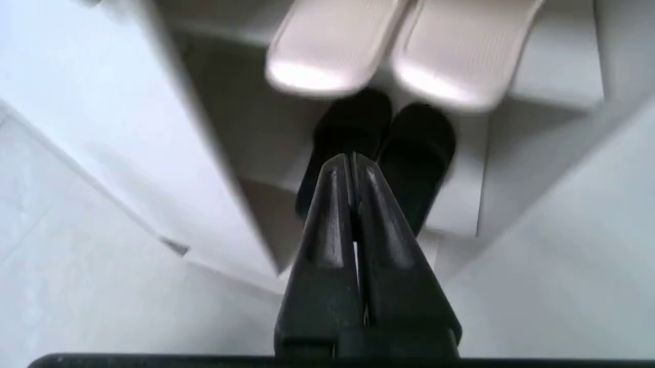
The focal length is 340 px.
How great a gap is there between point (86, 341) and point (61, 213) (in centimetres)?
40.7

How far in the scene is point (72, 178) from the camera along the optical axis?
102.7cm

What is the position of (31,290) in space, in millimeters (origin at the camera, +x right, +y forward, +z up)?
(-735, 837, -272)

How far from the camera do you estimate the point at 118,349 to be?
727 mm

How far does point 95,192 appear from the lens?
974 mm

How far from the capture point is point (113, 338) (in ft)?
2.473

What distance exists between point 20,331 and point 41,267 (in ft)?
0.515

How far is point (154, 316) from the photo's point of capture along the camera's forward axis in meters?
0.773

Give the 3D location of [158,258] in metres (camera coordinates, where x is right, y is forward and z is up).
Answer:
(-0.424, 0.852, -0.193)

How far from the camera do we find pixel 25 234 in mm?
940

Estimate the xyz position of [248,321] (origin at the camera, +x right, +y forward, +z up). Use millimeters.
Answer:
(-171, 749, -311)

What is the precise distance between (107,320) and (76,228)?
309 millimetres

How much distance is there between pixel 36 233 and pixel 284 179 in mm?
877

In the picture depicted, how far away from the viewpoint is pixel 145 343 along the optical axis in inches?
29.25

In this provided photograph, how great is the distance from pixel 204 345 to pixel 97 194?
22.07 inches

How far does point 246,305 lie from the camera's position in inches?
30.07

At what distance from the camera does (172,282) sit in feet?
2.670
